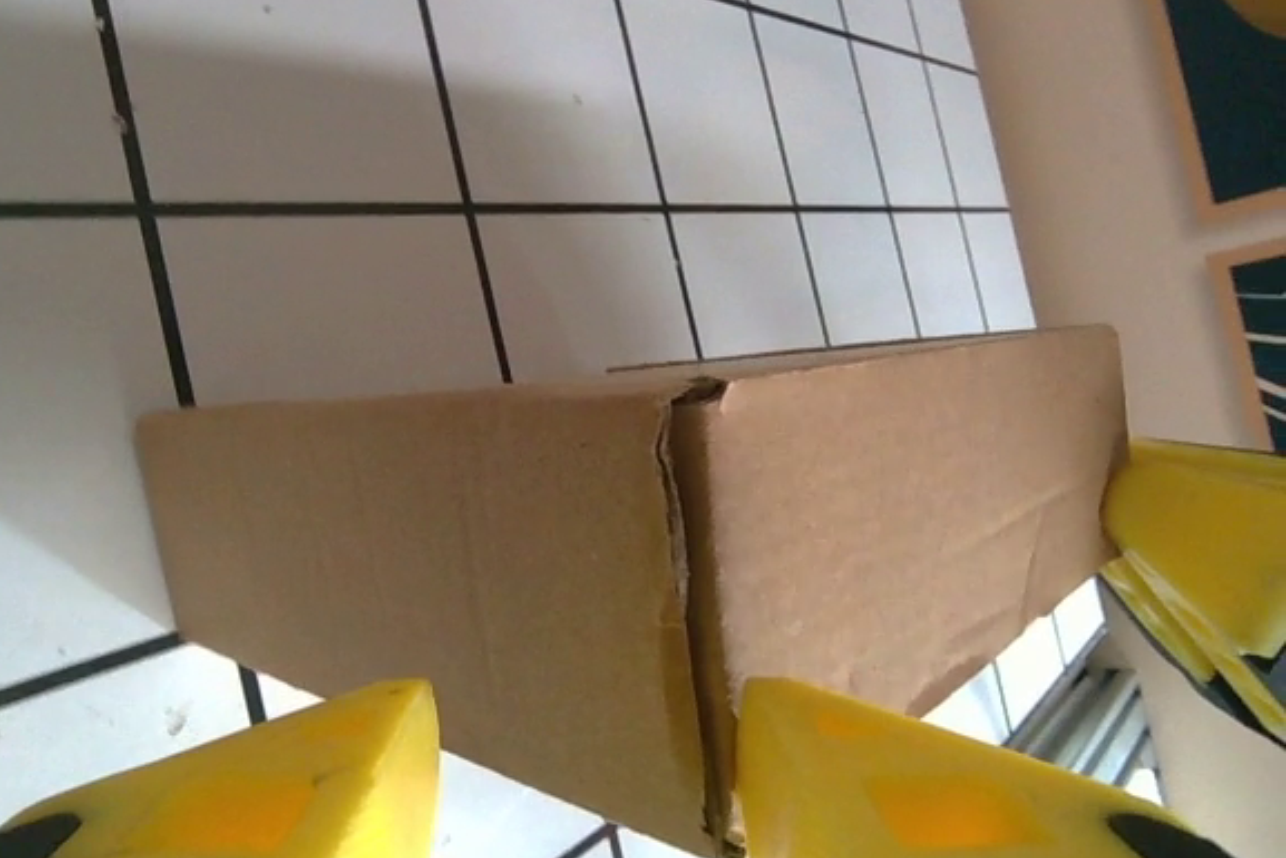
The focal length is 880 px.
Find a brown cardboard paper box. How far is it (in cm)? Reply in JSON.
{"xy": [589, 553], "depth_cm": 10.1}
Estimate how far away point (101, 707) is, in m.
0.19
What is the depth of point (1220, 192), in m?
0.57
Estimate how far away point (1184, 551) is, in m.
0.18
